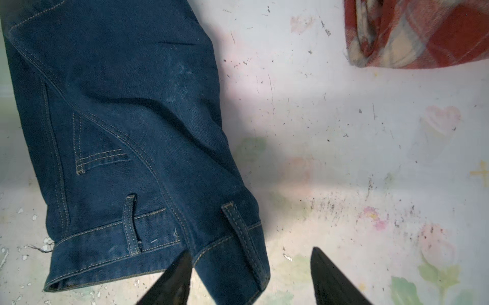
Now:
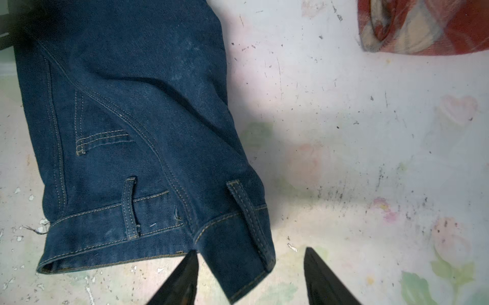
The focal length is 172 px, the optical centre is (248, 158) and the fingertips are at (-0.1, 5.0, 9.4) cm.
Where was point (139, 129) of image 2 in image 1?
[137, 150]
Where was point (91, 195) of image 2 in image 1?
[93, 213]
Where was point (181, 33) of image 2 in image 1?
[174, 56]
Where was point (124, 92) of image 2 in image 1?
[121, 115]
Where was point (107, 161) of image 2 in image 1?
[107, 180]
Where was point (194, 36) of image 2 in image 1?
[187, 59]
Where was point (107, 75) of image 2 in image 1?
[104, 97]
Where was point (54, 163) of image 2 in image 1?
[55, 183]
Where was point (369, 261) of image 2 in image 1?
[361, 268]
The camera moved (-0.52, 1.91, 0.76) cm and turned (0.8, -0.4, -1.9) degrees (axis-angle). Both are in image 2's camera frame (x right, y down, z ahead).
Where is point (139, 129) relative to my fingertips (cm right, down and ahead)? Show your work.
Match in image 1: (137, 150)
Lens distortion: small, but non-square pixels can throw off triangulation
Depth by eye ≈ 16.7 cm
Right of the camera = (x - centre x) × depth / focal length = (139 - 248) × 16.7 / 172 = -10.6 cm
Down from the camera = (y - centre y) × depth / focal length = (129 - 158) × 16.7 / 172 = -2.8 cm
From the fingertips = (right, down, depth) - fingertips = (-10.6, -2.8, 16.7) - (-0.1, 5.0, 9.4) = (-10.5, -7.8, 7.3) cm
Between the fingers? no
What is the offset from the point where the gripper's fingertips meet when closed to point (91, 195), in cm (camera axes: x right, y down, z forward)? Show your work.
Match in image 1: (93, 213)
Lens distortion: small
With the camera's turn undone = (93, 213) rotated by (-0.8, 0.4, 1.9) degrees = (93, 210)
Disparity in y = 210 - 195 = 15 px
Pixels from centre = 210 - 158 = 52 px
Depth = (focal length × move down - pixels from centre × move ahead) / disparity = (172 × 1.91 - 52 × 0.76) / 15 = (328.52 - 39.52) / 15 = 289 / 15 = 19.3 cm
Right of the camera ≈ -17.7 cm
Down from the camera ≈ 3.8 cm
From the fingertips = (right, down, depth) - fingertips = (-17.7, 3.8, 19.3) - (-0.1, 5.0, 9.4) = (-17.6, -1.2, 9.9) cm
Between the fingers? no
